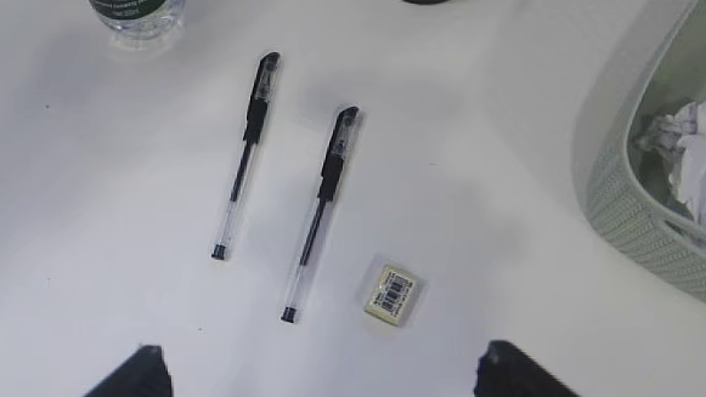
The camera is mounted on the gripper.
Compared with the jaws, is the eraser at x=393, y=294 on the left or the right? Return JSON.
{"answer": "right"}

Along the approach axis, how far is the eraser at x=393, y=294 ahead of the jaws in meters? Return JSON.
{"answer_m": 0.212}

